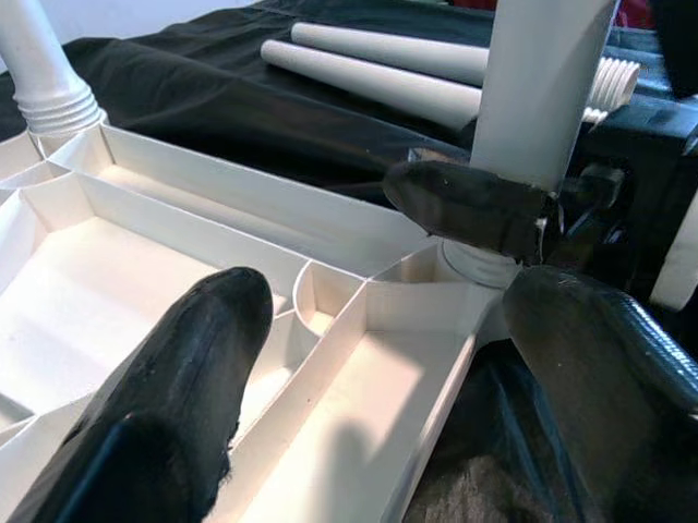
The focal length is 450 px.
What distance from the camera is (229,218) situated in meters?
0.259

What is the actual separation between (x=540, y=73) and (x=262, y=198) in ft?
0.527

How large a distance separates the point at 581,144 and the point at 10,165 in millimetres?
322

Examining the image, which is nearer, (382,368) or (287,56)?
(382,368)

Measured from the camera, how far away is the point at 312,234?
0.241 metres

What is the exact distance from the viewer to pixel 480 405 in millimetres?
173

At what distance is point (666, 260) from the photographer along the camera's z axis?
0.400 feet

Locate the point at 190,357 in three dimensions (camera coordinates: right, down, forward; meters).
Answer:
(-0.024, 0.014, 0.065)

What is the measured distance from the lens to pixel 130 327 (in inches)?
8.21

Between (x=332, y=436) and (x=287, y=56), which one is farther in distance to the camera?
(x=287, y=56)

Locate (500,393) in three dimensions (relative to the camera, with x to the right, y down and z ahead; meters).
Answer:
(0.058, 0.052, 0.176)

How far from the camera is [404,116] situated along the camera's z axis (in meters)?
0.350

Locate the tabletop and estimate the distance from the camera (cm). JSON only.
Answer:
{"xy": [164, 240], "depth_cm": 24.6}

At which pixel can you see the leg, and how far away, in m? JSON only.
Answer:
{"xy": [541, 86], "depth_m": 0.127}

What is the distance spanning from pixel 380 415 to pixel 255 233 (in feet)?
0.414

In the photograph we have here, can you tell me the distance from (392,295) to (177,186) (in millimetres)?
169

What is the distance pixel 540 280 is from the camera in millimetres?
87

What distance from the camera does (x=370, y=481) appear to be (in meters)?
0.153

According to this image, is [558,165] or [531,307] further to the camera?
[558,165]
